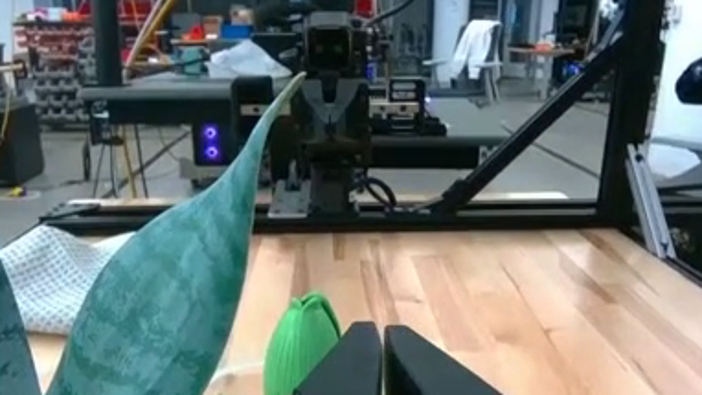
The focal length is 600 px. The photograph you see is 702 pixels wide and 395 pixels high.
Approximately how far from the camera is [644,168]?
69.1 cm

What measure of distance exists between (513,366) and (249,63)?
89.1 cm

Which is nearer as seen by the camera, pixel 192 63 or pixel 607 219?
pixel 607 219

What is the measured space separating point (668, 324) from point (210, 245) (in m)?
0.457

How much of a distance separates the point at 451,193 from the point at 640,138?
21.9cm

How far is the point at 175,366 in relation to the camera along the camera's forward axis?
12.9cm

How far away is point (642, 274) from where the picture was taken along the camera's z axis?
0.573 metres

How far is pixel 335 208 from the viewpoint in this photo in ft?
2.325

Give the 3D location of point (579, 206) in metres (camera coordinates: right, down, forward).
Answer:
(0.277, 0.013, 0.735)

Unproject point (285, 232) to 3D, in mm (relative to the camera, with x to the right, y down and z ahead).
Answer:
(-76, 41, 683)

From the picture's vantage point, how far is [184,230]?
14.0 centimetres

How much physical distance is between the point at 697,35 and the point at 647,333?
11.316 feet

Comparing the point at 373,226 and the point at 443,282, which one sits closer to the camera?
the point at 443,282

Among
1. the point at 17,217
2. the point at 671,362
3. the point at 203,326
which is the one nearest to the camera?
the point at 203,326

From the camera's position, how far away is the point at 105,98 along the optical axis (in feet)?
3.321

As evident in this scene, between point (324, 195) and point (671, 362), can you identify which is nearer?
point (671, 362)

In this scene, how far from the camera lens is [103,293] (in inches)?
5.56

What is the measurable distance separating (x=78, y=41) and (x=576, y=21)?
340.4 centimetres

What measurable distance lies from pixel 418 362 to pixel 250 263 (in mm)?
515

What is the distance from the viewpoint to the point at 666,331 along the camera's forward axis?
467 millimetres

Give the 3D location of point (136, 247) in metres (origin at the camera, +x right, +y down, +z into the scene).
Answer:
(-0.053, 0.012, 0.143)

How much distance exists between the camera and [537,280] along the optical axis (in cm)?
56.0

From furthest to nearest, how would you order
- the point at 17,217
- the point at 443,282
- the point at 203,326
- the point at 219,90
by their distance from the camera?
the point at 17,217 → the point at 219,90 → the point at 443,282 → the point at 203,326
